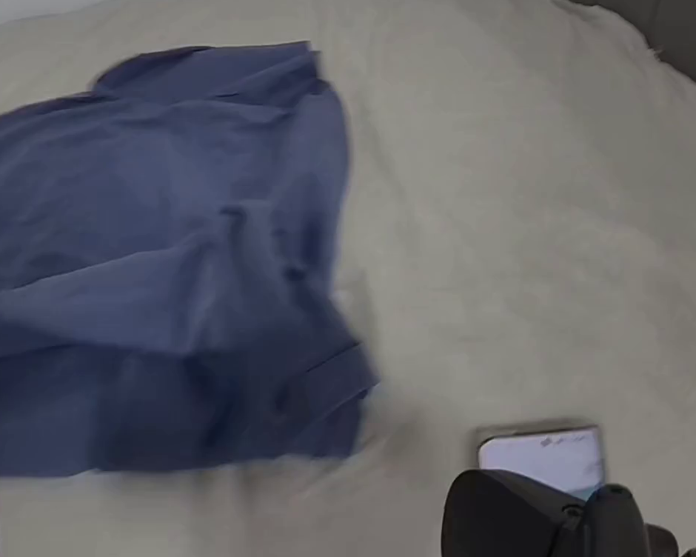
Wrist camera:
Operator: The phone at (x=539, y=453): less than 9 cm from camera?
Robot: no
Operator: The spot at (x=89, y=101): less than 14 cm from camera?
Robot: no
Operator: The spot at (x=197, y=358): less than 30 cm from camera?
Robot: yes
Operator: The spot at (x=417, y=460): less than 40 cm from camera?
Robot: yes
